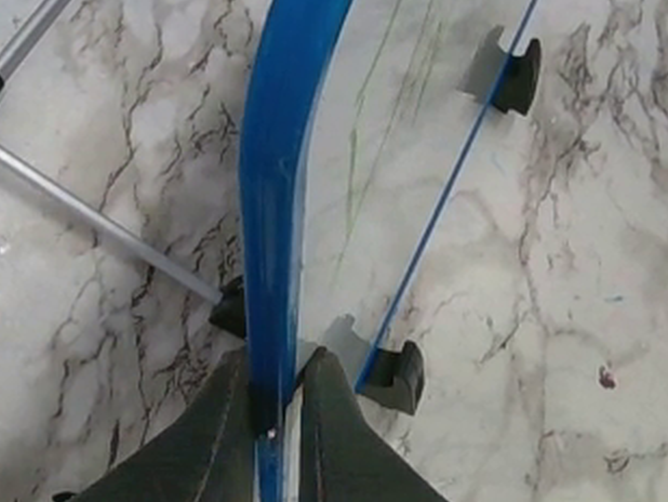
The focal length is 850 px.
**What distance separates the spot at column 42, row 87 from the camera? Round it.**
Roughly 27 centimeters.

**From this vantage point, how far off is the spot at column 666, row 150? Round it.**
I'd estimate 41 centimeters.

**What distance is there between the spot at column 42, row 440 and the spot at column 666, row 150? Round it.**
My estimate is 31 centimeters.

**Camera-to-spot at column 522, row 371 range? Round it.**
I'd estimate 33 centimeters.

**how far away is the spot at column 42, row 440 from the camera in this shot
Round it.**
24 centimeters, roughly.

